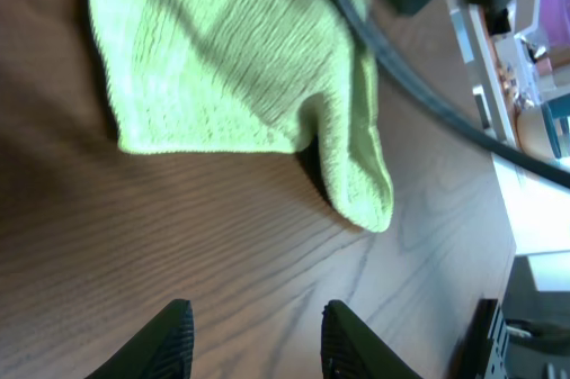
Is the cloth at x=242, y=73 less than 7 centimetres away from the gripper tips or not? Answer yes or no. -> No
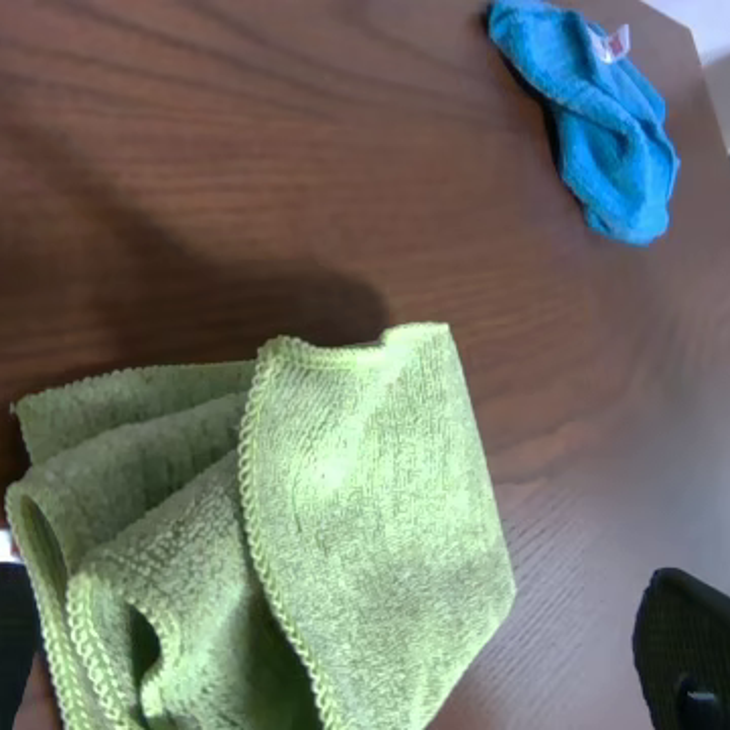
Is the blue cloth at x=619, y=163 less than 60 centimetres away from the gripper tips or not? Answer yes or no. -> Yes
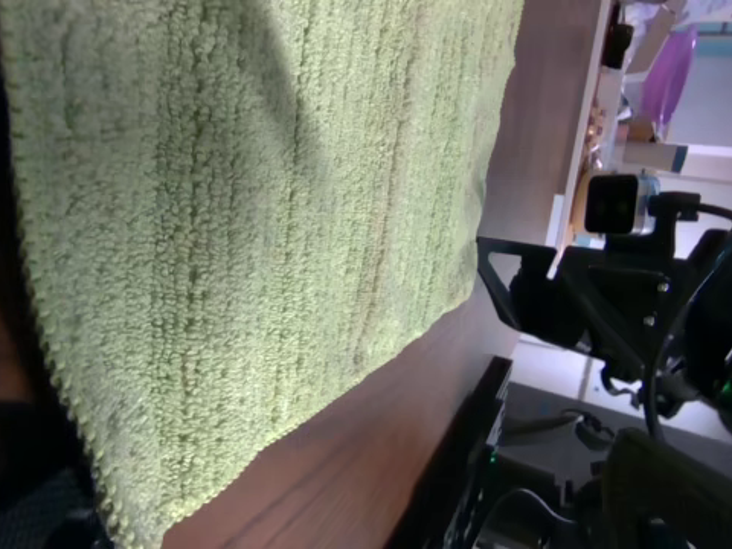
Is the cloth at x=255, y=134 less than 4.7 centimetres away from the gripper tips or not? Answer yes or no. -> No
